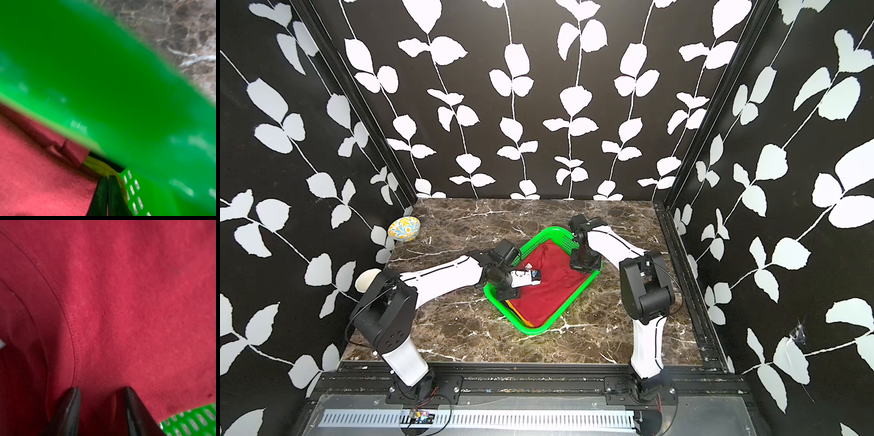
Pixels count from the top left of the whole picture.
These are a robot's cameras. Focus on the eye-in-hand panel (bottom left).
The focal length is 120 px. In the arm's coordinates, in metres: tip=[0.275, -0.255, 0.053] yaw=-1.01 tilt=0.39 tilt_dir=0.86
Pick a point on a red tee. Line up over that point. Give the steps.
Red tee: pixel (156, 304)
Going straight down, the gripper lands at: (102, 394)
Error right in the image ≈ 0.037 m
Error up in the image ≈ 0.065 m
Image right, in the arm's axes = (cos(yaw), sin(yaw)) = (cos(-1.01), sin(-1.01)) = (0.532, -0.847)
Image up, in the arm's axes = (-sin(yaw), cos(yaw)) = (0.847, 0.532)
Move = error right × image right + error up × image up = 0.037 × (0.532, -0.847) + 0.065 × (0.847, 0.532) = (0.075, 0.003) m
Target = tip + move = (0.275, -0.255) + (0.075, 0.003) = (0.350, -0.252) m
Length of the move = √(0.075² + 0.003²) = 0.075 m
Already lined up (within 0.02 m)? 0.075 ≥ 0.02, so no
